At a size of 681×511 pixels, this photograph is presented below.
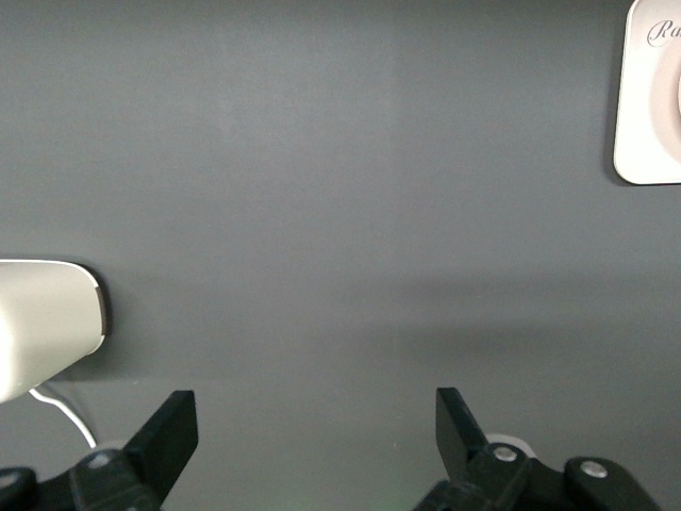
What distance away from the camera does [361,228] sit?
1.764ft

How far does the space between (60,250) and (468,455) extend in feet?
2.052

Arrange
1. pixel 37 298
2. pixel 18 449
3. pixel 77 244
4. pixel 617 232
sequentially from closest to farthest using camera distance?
pixel 37 298
pixel 617 232
pixel 77 244
pixel 18 449

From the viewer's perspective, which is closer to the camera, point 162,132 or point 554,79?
point 554,79

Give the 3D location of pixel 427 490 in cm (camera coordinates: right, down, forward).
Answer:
(12.5, 34.5, 61.4)

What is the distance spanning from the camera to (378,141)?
0.514 meters

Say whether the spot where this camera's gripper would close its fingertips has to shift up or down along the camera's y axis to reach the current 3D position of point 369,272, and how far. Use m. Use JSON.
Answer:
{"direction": "up", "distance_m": 0.046}

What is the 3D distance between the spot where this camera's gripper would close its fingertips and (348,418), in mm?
464

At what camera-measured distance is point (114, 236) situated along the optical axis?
55.8cm

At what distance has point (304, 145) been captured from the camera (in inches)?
20.45

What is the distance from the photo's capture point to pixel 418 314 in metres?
0.557

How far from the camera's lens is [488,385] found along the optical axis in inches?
22.59

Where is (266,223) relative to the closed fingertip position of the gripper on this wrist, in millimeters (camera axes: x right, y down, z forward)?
(-91, -111, 379)

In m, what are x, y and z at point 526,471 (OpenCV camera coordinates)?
(0.044, 0.051, 0.100)

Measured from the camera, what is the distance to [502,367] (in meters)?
0.567

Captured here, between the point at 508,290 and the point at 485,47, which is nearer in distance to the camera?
the point at 485,47

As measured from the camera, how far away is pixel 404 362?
573 millimetres

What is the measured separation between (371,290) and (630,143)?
14.28 inches

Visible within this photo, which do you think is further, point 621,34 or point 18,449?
point 18,449

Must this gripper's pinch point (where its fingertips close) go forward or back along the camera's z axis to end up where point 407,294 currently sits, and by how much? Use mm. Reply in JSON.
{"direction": "forward", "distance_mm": 388}

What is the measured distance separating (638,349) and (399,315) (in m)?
0.326

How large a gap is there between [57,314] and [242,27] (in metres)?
0.409

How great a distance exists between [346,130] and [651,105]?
1.188ft

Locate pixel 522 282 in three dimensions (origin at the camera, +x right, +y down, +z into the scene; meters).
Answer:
(0.236, 0.030, 0.541)

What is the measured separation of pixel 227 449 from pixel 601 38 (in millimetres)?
737

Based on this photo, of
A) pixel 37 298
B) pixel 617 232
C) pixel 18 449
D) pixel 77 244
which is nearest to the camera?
pixel 37 298

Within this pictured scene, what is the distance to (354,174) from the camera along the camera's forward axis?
52.4cm
